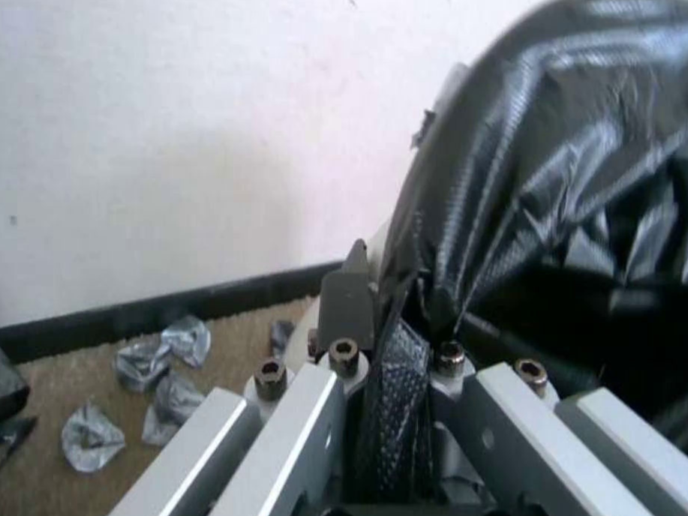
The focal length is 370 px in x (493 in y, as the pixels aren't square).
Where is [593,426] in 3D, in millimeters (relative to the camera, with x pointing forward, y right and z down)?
(78, 53, 27)

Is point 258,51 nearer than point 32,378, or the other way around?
point 258,51

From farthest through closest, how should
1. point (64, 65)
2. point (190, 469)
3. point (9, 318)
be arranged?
point (9, 318)
point (64, 65)
point (190, 469)

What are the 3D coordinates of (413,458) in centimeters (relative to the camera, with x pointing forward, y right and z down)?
(9.7, 1.8, 4.0)

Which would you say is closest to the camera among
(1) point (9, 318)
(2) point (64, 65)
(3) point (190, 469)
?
(3) point (190, 469)

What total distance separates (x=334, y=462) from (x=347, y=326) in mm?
31

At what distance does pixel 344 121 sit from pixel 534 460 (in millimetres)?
369

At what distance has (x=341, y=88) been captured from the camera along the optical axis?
1.246ft

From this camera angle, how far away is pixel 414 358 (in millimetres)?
99

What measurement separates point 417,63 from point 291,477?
0.39 meters

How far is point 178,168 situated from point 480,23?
338 millimetres

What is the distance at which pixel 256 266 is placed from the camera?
1.653 ft

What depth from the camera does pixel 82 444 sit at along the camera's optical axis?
394mm

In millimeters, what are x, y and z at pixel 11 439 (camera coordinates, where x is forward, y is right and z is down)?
(375, -340, 139)

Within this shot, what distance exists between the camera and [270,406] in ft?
0.31

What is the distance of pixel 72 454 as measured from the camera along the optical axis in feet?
1.27

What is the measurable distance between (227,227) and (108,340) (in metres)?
0.19

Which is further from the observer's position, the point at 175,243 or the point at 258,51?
the point at 175,243

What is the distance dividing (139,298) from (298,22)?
0.31m

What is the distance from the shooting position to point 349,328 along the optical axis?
11.1 cm

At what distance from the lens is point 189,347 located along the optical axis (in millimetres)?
488

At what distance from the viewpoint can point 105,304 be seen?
1.400ft
